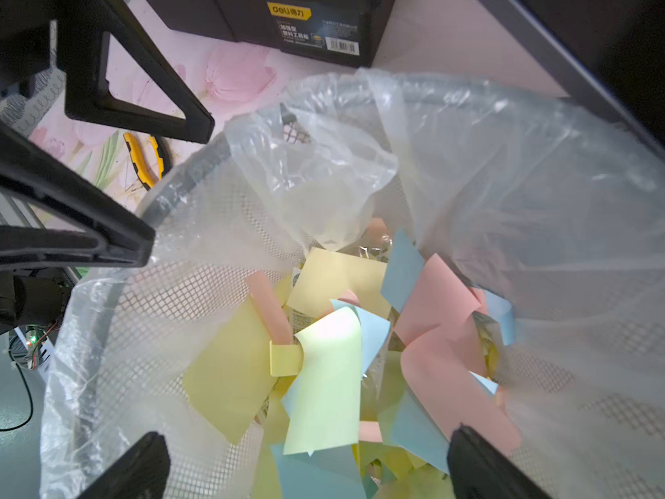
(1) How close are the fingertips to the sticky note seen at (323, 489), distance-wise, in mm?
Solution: Approximately 92mm.
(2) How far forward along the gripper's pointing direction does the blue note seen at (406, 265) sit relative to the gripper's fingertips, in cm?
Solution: Approximately 13.3cm.
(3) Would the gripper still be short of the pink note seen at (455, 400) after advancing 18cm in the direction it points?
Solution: No.
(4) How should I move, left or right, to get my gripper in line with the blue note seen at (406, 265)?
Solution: Right.
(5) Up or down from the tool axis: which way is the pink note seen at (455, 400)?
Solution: Down.
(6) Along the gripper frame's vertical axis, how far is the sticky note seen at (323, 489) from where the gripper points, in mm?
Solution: Down by 84mm.
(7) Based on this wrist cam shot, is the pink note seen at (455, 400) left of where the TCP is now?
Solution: No.
